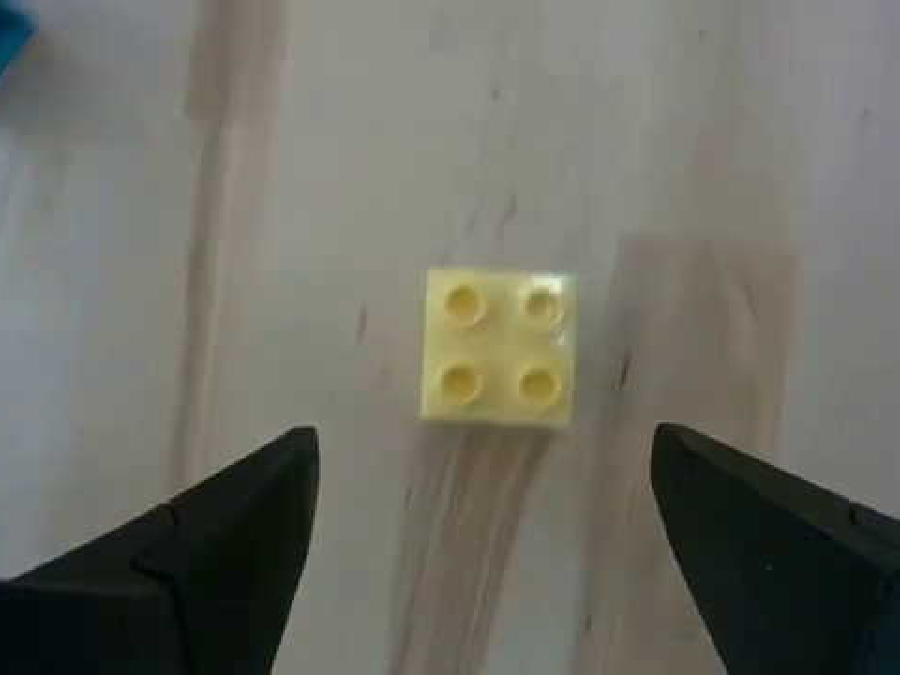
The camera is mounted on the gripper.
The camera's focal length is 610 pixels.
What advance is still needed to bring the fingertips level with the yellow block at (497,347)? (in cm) around 2.3cm
